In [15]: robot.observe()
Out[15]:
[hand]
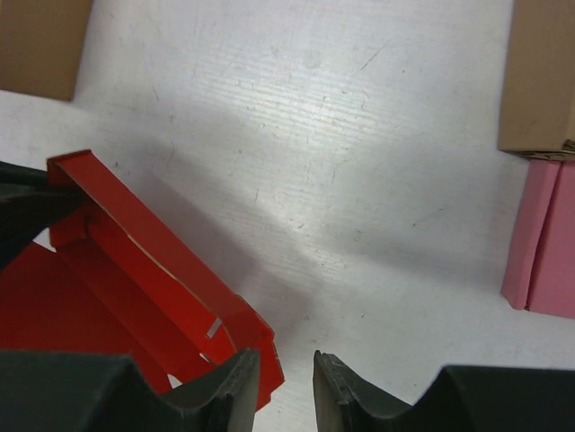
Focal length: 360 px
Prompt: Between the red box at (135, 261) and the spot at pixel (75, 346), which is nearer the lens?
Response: The spot at pixel (75, 346).

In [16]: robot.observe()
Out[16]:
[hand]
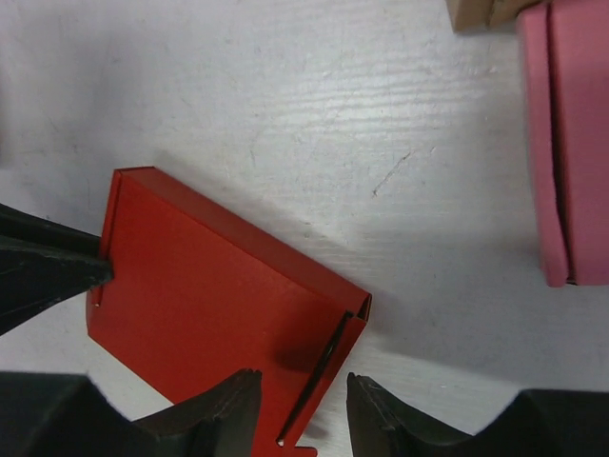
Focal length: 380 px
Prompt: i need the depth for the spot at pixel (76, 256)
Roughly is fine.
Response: 17 centimeters.

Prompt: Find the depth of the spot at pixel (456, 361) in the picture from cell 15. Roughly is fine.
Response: 22 centimeters.

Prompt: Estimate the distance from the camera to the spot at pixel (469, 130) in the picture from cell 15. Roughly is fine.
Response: 19 centimeters.

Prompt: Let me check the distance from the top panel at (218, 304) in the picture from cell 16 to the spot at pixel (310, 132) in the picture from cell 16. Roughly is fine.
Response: 8 centimeters.

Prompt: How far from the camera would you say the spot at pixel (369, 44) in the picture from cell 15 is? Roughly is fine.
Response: 20 centimeters.

